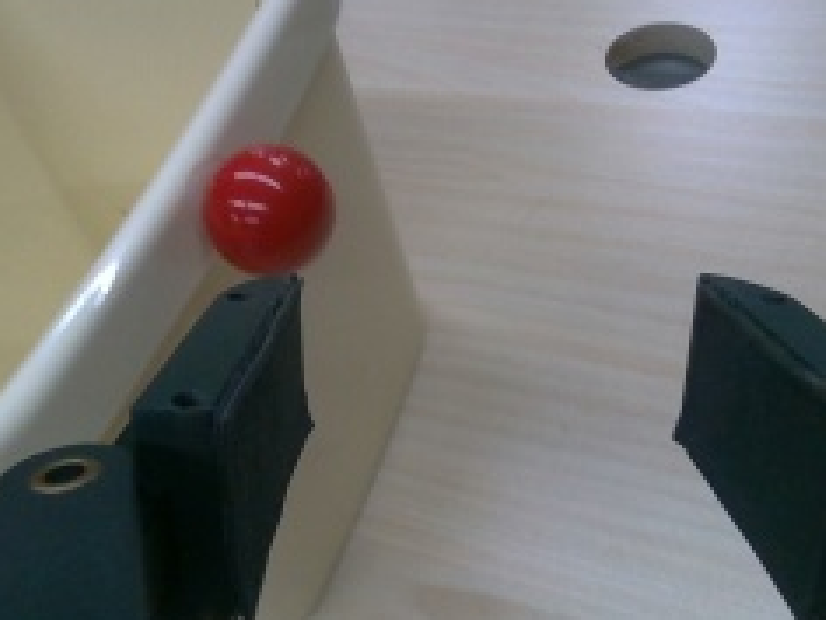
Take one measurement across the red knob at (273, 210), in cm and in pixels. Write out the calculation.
True span ≈ 2.4 cm
Edge pixels: (204, 210), (330, 210)
Span in the image = 330 - 204 = 126 px
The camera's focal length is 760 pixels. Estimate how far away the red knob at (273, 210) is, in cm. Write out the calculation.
Depth = focal length * true span / span in the image = 760 * 2.4 / 126 = 14.5 cm
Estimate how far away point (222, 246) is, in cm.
14.5
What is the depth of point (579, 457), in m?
0.248
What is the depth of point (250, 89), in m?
0.158
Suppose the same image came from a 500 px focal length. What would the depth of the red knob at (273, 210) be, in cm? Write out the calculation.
Depth = focal length * true span / span in the image = 500 * 2.4 / 126 = 9.5 cm
